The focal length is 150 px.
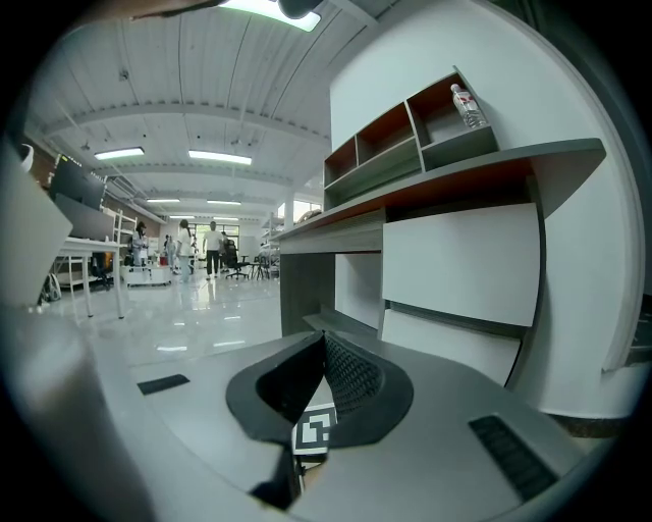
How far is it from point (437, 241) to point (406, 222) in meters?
0.05

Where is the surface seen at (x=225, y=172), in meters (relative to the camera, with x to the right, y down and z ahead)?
(-2.520, -2.114, 3.174)

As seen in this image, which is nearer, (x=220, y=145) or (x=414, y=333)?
(x=414, y=333)

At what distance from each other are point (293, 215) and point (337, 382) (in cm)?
432.7

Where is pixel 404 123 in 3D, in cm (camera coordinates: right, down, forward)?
(36.6, -61.8, 53.3)

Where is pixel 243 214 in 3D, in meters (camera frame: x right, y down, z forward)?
(-2.579, -1.333, 4.409)

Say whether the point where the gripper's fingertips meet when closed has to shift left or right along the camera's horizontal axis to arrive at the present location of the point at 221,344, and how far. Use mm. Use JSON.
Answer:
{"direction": "left", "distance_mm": 734}

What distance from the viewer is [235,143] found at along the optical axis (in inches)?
86.45

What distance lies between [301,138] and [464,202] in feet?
10.16

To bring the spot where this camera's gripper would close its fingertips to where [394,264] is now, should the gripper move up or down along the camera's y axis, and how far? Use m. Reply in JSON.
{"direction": "up", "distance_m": 0.042}

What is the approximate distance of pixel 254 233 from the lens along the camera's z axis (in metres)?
4.46

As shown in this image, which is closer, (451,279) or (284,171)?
(451,279)

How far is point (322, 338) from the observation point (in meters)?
0.10

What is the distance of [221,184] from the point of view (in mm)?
3675

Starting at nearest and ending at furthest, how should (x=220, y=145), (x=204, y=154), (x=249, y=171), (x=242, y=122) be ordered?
1. (x=242, y=122)
2. (x=204, y=154)
3. (x=220, y=145)
4. (x=249, y=171)

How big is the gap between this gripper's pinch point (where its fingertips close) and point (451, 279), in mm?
160

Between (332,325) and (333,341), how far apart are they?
26.76 inches

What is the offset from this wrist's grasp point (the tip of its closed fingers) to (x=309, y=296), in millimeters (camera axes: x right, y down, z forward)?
(-88, 166, 733)

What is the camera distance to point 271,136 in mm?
2334

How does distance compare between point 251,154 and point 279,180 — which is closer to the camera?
point 251,154

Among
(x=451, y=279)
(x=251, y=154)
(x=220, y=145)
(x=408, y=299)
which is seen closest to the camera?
(x=451, y=279)

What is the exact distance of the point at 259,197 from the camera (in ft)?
14.90

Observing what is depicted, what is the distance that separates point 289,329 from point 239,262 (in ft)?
12.91

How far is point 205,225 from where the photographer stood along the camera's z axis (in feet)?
13.35

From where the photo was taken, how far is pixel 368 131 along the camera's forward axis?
628 millimetres

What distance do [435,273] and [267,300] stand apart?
2.20m

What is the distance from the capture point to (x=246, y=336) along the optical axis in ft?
3.38
